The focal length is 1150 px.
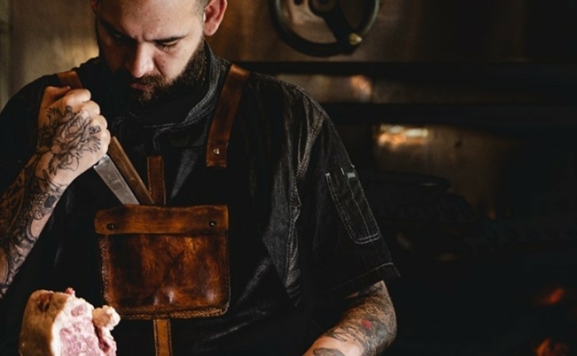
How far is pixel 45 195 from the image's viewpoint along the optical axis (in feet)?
7.02

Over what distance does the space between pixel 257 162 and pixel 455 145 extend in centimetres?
130

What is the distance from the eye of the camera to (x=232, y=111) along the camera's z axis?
2.35 metres

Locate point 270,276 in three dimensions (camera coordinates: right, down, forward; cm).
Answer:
(-4, 20, 234)

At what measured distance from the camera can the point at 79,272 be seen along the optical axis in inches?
92.3

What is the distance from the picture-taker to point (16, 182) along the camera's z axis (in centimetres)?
220

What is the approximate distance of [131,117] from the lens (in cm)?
234

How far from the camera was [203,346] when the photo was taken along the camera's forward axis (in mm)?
2270

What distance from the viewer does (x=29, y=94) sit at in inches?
93.1

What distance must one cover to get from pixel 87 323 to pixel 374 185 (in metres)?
1.64

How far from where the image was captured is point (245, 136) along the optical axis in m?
2.37

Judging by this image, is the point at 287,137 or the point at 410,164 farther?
the point at 410,164

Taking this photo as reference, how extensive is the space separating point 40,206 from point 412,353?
166 centimetres

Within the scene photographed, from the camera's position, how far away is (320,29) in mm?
3380

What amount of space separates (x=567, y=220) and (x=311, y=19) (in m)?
0.99

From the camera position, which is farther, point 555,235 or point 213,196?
point 555,235

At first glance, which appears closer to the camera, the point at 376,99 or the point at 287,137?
the point at 287,137

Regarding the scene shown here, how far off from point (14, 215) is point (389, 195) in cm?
153

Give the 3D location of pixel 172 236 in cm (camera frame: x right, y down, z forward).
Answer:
(-23, 12, 230)

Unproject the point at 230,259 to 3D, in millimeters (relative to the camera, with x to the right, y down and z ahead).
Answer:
(-118, 164, 2330)

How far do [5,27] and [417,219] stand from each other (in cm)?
146
